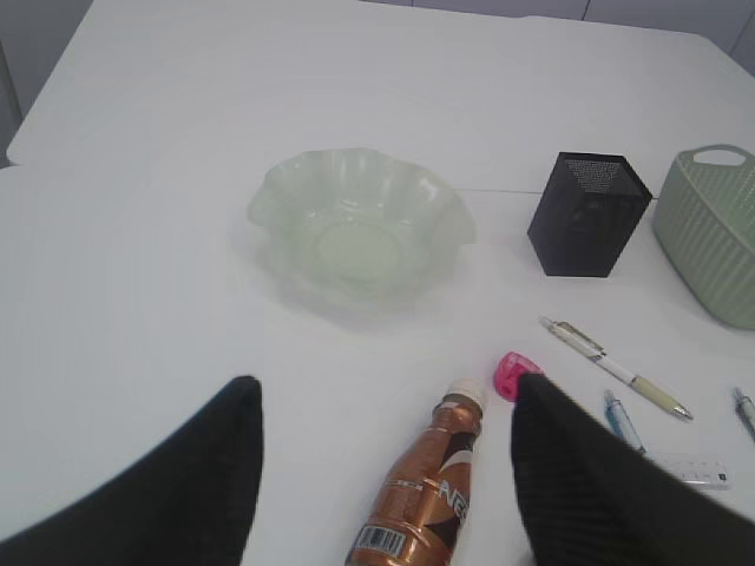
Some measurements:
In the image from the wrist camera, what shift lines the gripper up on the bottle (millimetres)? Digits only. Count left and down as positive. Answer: [-26, +187]
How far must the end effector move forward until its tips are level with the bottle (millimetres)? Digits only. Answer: 185
